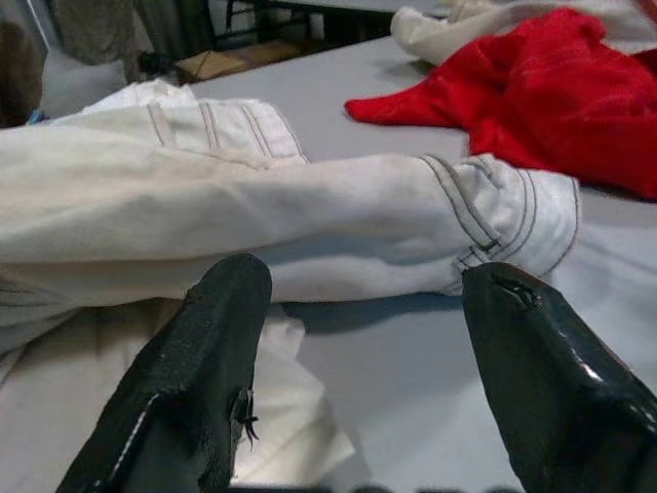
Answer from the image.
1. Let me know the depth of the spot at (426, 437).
roughly 16.7 cm
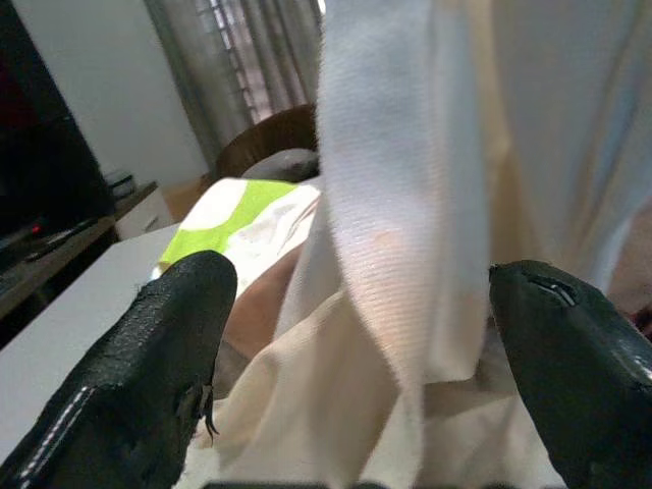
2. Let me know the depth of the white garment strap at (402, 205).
roughly 8.2 cm
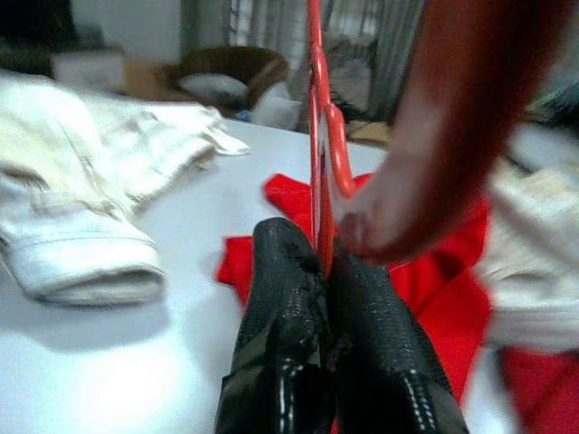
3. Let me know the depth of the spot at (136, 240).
roughly 25.3 cm
